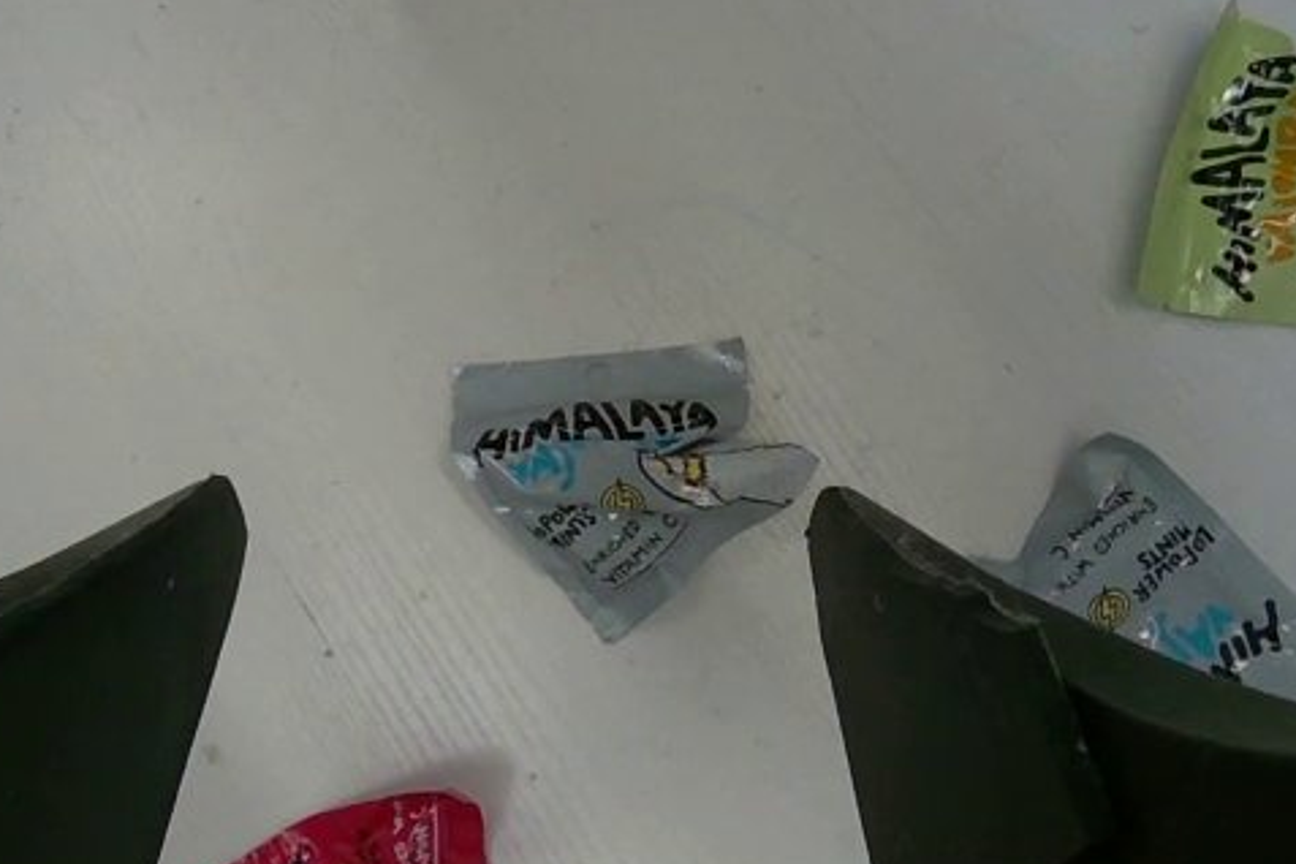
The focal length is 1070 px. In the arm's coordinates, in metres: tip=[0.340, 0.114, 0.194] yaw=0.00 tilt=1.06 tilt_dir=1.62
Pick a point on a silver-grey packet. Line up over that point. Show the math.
Silver-grey packet: at (607, 460)
Going straight down, the gripper lands at: (595, 545)
Offset right in the picture: about 0.004 m
Offset up in the picture: about 0.023 m
Picture right, in the arm's axes = (cos(yaw), sin(yaw)) = (cos(0.00), sin(0.00)) = (1.000, 0.000)
Picture up, in the arm's axes = (-sin(yaw), cos(yaw)) = (0.000, 1.000)
Move = offset right * picture right + offset up * picture up = 0.004 * (1.000, 0.000) + 0.023 * (0.000, 1.000) = (0.004, 0.023) m
Target = tip + move = (0.340, 0.114) + (0.004, 0.023) = (0.344, 0.137) m
Length of the move = sqrt(0.004^2 + 0.023^2) = 0.023 m
Lined up to begin with (within 0.02 m)? 0.023 >= 0.02, so no
